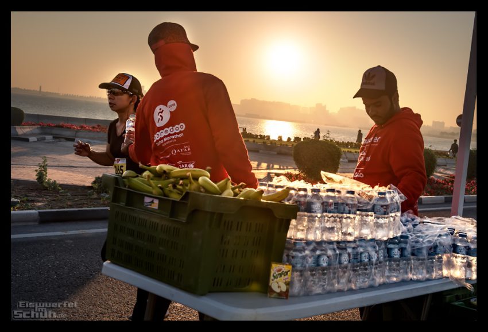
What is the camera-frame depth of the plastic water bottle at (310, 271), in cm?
306.6
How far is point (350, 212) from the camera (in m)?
3.312
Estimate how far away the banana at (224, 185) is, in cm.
300.4
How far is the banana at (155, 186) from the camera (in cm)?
295.7
